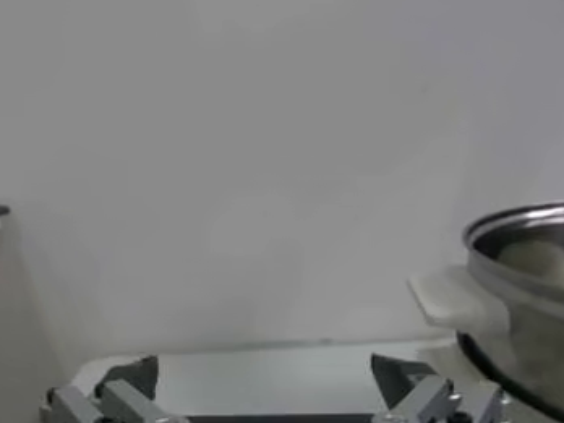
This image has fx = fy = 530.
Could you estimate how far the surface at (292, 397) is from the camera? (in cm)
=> ~59.0 cm
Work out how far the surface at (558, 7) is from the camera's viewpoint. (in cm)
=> ~65.9 cm
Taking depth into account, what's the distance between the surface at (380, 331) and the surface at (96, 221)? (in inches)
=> ~16.0 in
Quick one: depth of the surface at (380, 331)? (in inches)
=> ~28.6 in
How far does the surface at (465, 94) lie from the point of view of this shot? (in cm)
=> ~67.3 cm
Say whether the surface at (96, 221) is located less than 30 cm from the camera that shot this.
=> No
